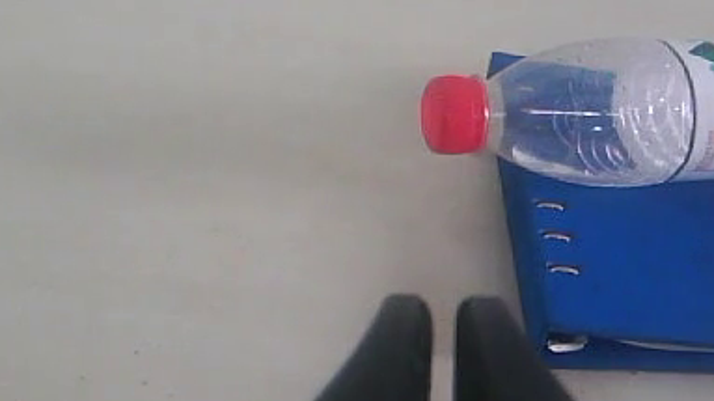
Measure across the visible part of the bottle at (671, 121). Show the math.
True size: about 5.2 cm
Edge pixels: (671, 41), (671, 179)
Apparent size = 179 - 41 = 138 px
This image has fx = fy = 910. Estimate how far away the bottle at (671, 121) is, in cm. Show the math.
Depth = focal length * true size / apparent size = 910 * 5.2 / 138 = 34.3 cm
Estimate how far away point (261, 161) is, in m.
0.422
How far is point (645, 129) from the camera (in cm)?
32.8
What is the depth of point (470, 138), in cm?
32.4
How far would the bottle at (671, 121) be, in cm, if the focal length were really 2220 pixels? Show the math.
Depth = focal length * true size / apparent size = 2220 * 5.2 / 138 = 83.7 cm
